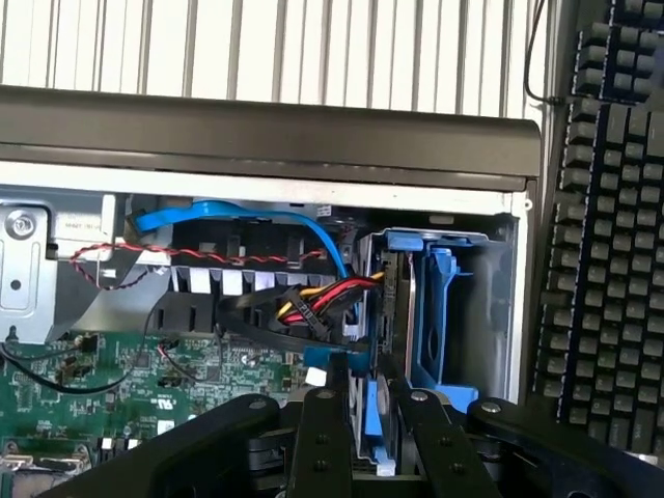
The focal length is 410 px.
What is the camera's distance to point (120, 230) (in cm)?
21.0

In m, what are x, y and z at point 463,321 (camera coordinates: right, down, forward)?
(0.083, 0.043, 0.257)

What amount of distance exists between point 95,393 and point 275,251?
0.663 feet

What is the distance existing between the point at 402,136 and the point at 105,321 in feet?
0.976

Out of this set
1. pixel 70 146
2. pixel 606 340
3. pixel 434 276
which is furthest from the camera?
pixel 606 340

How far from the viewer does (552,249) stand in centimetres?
34.0

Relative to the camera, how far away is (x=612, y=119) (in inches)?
13.01

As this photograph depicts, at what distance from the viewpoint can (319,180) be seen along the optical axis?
0.621 ft

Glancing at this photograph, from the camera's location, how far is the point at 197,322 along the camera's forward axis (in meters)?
0.263

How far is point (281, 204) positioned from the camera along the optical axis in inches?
8.44

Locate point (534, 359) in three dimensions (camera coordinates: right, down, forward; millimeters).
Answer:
(172, 90, 343)

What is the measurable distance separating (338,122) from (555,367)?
0.272 m

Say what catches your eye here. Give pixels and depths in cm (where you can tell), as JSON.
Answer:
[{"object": "keyboard", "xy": [608, 209], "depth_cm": 33.0}, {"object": "bare blue bracket", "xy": [444, 311]}, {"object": "disk", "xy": [400, 311], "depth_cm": 20.9}]

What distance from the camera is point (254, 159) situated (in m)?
0.187

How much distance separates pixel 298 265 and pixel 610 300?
0.879 feet

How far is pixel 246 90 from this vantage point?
1.199 feet

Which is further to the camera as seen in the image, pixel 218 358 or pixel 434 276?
pixel 218 358

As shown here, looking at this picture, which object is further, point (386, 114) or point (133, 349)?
point (133, 349)
